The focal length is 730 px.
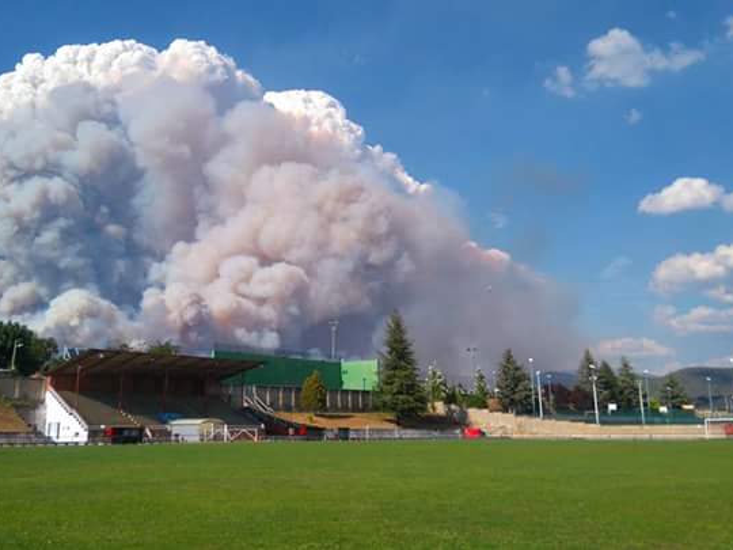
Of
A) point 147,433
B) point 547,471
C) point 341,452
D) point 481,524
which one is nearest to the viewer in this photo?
point 481,524

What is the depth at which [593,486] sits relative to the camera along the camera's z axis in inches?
699

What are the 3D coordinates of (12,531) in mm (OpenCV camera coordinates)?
(-4940, 3588, 9941)

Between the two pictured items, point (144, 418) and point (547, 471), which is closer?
point (547, 471)

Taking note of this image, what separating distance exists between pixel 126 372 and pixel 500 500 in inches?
2529

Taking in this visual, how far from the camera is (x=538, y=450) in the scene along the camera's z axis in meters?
40.4

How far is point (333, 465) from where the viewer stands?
87.3ft

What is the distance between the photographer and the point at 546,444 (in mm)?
50270

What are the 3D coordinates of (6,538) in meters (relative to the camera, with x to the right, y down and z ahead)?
(-4.75, 3.47, 9.36)

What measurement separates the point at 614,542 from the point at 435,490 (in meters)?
7.22

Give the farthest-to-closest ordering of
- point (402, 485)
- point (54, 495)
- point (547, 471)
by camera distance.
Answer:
point (547, 471), point (402, 485), point (54, 495)

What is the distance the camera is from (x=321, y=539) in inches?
382

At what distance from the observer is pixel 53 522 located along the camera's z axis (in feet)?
35.8

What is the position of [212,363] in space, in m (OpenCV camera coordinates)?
(-15.77, 9.04, 73.83)

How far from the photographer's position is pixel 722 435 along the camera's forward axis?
7118 cm

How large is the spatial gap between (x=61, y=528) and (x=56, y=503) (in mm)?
3591

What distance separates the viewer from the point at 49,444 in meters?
48.7

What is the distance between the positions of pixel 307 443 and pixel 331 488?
38138 mm

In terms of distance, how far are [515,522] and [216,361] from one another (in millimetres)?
64500

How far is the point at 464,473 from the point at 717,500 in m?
8.71

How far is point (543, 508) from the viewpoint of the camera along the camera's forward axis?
13341 millimetres

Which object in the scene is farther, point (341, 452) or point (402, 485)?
point (341, 452)

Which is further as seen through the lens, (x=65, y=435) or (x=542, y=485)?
(x=65, y=435)
